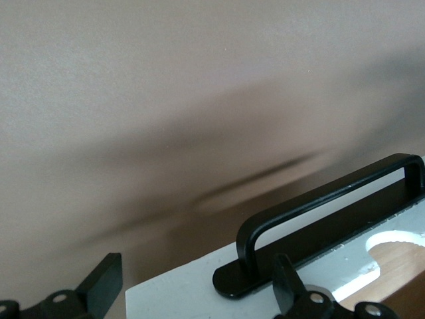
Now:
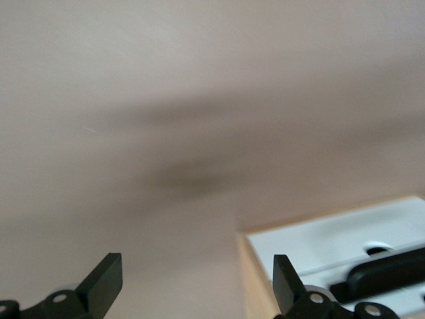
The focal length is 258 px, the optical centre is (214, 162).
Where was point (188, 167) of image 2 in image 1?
[43, 235]
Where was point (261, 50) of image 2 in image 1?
[118, 64]
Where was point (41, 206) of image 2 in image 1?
out of view
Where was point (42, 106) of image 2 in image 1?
out of view
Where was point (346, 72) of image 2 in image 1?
[242, 81]
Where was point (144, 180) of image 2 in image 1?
out of view
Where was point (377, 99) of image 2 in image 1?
[287, 108]
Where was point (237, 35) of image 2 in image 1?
[77, 46]
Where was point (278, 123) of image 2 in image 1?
[166, 154]
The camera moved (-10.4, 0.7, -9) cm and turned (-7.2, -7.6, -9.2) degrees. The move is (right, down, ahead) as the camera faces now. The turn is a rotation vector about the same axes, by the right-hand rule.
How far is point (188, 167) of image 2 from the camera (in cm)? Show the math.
Match in image 1: (43, 235)
Lens distortion: small
Without the rotation = (43, 235) rotated by (7.2, 7.6, 9.2) degrees = (85, 174)
Disparity in x = 85 - 188 = -103 px
Pixels from centre = 85 - 214 = -129 px
Depth = (focal length * move right - pixels from centre * move ahead) / disparity = (258 * (-10.4) - (-129) * (-9)) / (-103) = (-2683.2 - 1161) / (-103) = -3844.2 / (-103) = 37.3 cm
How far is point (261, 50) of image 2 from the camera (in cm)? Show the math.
Match in image 1: (118, 64)
Lens distortion: small
Without the rotation = (118, 64) rotated by (7.2, 7.6, 9.2) degrees = (170, 17)
Disparity in x = 170 - 261 = -91 px
Pixels from centre = 170 - 214 = -44 px
Depth = (focal length * move right - pixels from centre * move ahead) / disparity = (258 * (-10.4) - (-44) * (-9)) / (-91) = (-2683.2 - 396) / (-91) = -3079.2 / (-91) = 33.8 cm
